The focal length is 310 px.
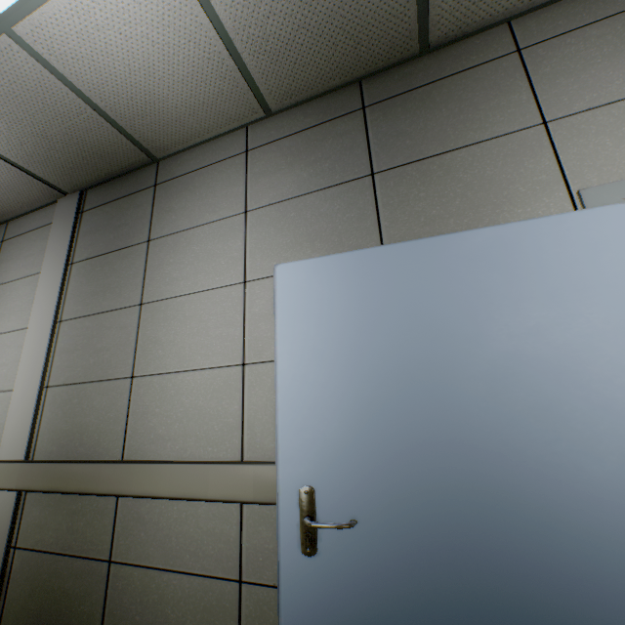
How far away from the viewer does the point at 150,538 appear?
1627mm

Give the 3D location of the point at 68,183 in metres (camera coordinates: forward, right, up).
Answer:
(2.63, -2.05, 1.09)

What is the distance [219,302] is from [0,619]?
226cm

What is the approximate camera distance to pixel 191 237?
6.94 ft

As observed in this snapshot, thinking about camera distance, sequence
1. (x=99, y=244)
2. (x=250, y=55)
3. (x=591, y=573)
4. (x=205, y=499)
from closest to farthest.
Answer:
1. (x=591, y=573)
2. (x=205, y=499)
3. (x=250, y=55)
4. (x=99, y=244)

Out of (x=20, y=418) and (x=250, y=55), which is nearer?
(x=250, y=55)

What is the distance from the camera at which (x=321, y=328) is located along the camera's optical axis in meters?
1.37

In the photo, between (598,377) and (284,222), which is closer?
(598,377)

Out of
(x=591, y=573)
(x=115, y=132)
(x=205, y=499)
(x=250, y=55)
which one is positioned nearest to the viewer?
(x=591, y=573)

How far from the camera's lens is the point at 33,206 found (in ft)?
9.48

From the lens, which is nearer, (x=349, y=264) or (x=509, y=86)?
(x=349, y=264)

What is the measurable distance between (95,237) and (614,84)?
10.9ft

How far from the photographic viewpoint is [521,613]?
3.10ft

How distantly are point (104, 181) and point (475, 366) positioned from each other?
3.09 meters

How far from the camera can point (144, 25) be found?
1609 millimetres

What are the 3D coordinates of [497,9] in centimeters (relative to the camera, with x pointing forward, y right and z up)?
(162, 96, 157)

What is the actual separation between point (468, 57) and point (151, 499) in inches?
117

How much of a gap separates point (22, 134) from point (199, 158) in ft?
3.90

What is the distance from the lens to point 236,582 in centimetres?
142

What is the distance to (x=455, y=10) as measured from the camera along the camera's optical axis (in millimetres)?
1612

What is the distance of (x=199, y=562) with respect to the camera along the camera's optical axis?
59.1 inches

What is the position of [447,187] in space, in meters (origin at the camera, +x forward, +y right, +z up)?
(1.56, 0.68, 0.63)

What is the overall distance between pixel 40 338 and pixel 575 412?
322 centimetres
